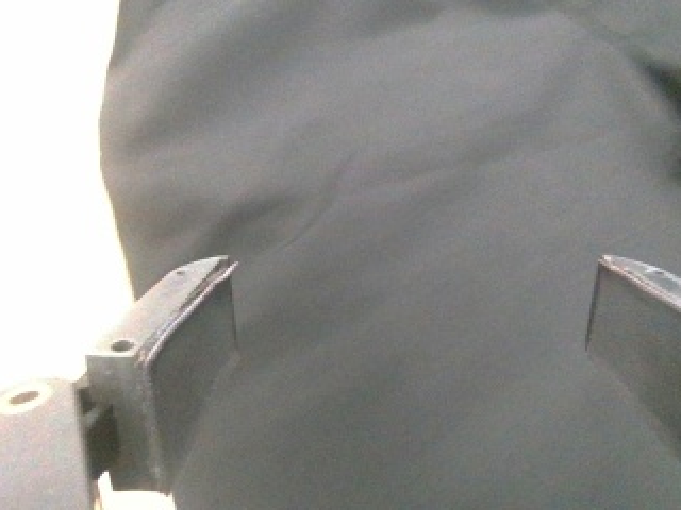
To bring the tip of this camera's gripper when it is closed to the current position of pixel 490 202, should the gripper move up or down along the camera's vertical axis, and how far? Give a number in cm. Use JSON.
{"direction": "up", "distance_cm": 2.9}

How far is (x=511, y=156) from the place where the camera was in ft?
0.653

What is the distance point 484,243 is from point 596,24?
0.151 meters

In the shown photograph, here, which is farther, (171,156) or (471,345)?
(171,156)

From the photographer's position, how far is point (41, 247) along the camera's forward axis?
0.194 m

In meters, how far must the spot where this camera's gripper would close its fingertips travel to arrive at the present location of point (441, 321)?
0.060

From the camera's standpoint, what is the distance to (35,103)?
24.0cm

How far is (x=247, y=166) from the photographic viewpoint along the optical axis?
203mm

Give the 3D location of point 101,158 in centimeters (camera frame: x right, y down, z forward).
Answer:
(-11.0, -4.5, 21.8)

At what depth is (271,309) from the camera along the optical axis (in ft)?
0.565

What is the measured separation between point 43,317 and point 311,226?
0.106m

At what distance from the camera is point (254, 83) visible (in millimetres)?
213

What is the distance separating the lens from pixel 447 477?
142mm

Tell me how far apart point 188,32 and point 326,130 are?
0.318 feet

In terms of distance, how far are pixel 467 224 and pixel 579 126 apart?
7.8cm

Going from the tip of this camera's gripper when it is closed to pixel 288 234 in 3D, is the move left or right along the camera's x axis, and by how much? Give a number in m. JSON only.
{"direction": "left", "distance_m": 0.036}

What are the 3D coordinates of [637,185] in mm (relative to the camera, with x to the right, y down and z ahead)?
(126, -29, 189)

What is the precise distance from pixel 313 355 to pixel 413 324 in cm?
3.8

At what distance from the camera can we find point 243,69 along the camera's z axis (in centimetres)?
21.3

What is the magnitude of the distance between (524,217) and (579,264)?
0.028 m

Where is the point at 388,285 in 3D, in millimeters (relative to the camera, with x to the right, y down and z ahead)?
(18, 12, 174)

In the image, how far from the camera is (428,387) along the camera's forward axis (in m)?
0.156

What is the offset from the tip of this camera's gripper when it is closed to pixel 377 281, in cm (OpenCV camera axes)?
(-0.1, 0.3, 6.2)

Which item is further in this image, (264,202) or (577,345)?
(264,202)
